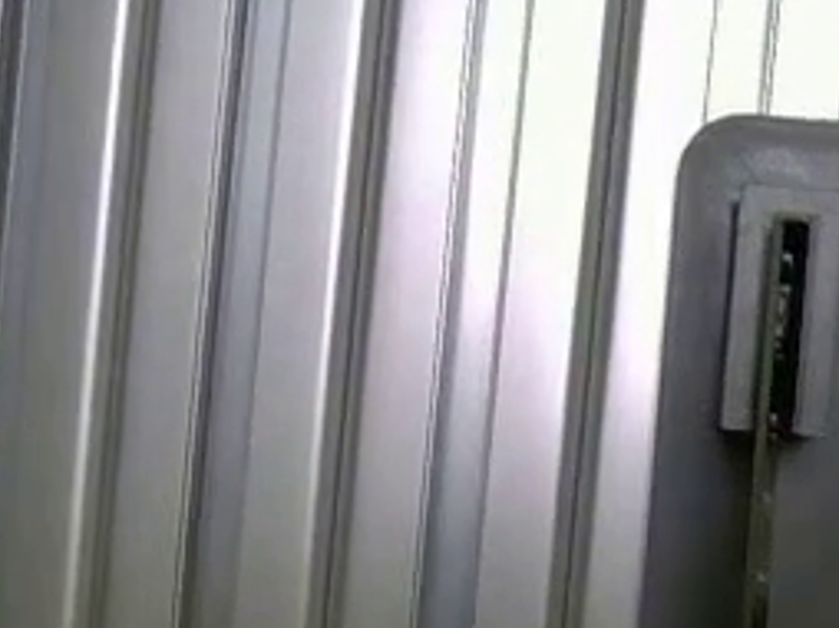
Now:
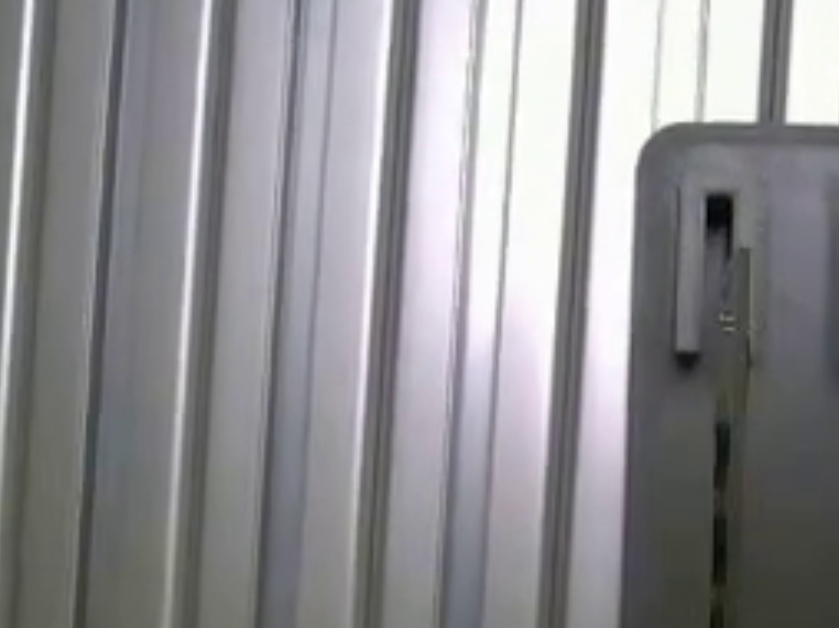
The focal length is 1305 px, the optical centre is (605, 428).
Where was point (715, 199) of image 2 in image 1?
[786, 226]
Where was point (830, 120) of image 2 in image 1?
out of view
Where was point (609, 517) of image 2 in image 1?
[620, 621]
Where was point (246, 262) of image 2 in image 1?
[168, 269]
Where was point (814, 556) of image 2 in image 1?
out of view
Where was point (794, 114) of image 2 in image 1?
out of view
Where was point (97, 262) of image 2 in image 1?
out of view
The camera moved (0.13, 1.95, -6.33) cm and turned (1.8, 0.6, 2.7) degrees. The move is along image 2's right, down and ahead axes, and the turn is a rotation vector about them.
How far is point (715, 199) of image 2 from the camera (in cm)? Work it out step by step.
Match in image 1: (786, 226)
Lens distortion: small
Corrected for the turn = (786, 226) rotated by (-1.8, -0.6, -2.7) degrees = (763, 260)
Disparity in y = 260 - 199 = 61 px
Pixels from centre = 260 - 428 = -168 px
Depth = (focal length * move down - pixels from centre * move ahead) / disparity = (1305 * 1.95 - (-168) * (-6.33)) / 61 = (2544.75 - 1063.44) / 61 = 1481.31 / 61 = 24.3 cm
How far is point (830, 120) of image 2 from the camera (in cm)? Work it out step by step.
Match in image 1: out of view, so can't triangulate
Estimated depth ≈ 27.5 cm
